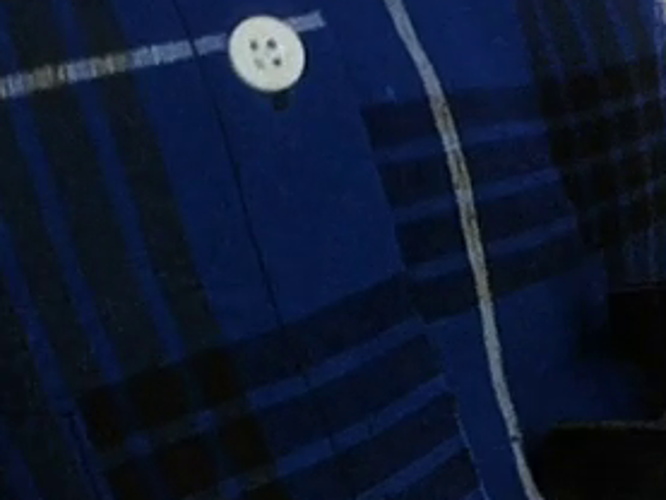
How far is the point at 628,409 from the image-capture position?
0.160m

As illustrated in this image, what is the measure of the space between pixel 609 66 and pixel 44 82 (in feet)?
0.399

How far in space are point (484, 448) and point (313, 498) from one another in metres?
0.035

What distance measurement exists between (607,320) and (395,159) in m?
0.062

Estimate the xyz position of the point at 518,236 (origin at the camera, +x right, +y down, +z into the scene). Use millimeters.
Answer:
(34, -3, 148)

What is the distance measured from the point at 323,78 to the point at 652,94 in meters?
0.092

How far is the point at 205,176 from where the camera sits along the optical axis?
4.59 inches

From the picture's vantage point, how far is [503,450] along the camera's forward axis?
13.6 cm

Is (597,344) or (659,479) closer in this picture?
(659,479)

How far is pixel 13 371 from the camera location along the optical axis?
9.8 centimetres

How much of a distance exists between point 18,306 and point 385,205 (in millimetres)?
60

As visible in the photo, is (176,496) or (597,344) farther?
(597,344)

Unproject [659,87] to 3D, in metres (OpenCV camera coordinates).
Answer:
(0.078, -0.040, 0.182)

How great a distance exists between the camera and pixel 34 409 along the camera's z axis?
9.8cm

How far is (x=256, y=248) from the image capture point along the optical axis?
118mm

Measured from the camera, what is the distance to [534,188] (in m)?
0.153

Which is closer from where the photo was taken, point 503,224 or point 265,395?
point 265,395

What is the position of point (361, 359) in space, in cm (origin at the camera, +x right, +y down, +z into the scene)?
(0.4, 1.7, 12.3)

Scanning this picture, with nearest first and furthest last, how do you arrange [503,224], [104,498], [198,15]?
[104,498] → [198,15] → [503,224]

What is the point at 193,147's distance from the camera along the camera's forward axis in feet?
0.383

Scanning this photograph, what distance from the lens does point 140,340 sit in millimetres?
107

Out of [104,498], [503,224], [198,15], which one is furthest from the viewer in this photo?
[503,224]

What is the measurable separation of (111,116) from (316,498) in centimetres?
6.2
